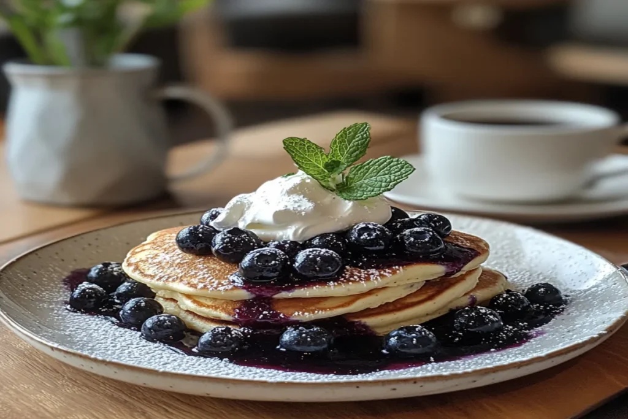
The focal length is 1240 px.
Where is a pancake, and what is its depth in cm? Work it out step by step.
Position in the image: (218, 282)
Opposite edges: (122, 267), (476, 267)
Size in pixels = 476 − 122 = 354 px
Physical size ≈ 10.9 cm
Depth = focal length × physical size / size in pixels = 1240 × 10.9 / 354 = 38.2 cm
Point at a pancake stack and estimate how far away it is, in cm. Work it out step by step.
Position in the image: (308, 299)
Opposite edges: (126, 271), (502, 290)
Size in pixels = √((502 − 126)² + (290 − 271)²) = 376 px
Physical size ≈ 11.5 cm
Depth = focal length × physical size / size in pixels = 1240 × 11.5 / 376 = 37.9 cm
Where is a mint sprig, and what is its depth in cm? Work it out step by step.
Position in the image: (344, 160)
Opposite edges: (283, 146), (406, 178)
Size in pixels = √((406 − 283)² + (178 − 146)²) = 127 px
Physical size ≈ 4.2 cm
Depth = focal length × physical size / size in pixels = 1240 × 4.2 / 127 = 41.0 cm
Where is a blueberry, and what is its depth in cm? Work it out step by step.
Position in the image: (411, 340)
Opposite edges: (384, 342), (436, 340)
Size in pixels = √((436 − 384)² + (342 − 340)²) = 52 px
Physical size ≈ 1.5 cm
Depth = focal length × physical size / size in pixels = 1240 × 1.5 / 52 = 35.8 cm
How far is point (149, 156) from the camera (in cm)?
56.6
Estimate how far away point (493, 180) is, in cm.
53.7
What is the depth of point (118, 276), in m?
0.411
